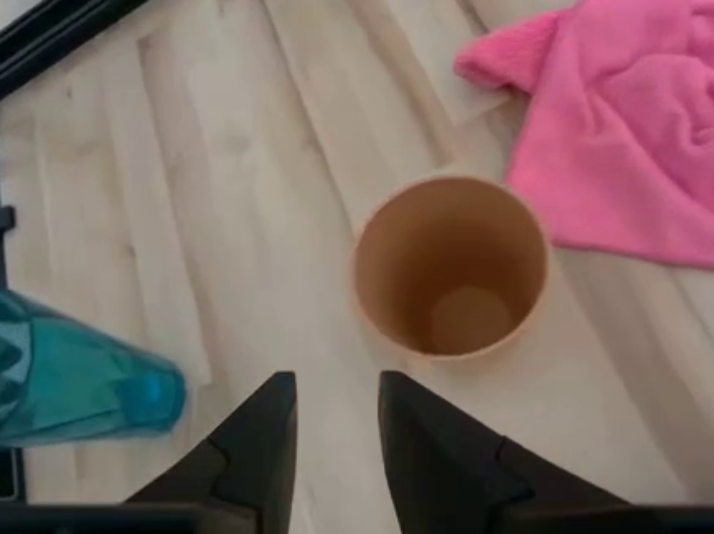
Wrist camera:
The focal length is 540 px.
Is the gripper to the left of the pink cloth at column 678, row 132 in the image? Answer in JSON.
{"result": true}
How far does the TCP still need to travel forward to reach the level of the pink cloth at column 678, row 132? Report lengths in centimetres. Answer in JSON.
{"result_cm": 22.1}
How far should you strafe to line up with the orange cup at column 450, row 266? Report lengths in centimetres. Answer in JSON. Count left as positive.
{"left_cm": -8.2}
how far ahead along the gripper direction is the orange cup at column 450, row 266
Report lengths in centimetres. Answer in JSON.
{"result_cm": 20.9}
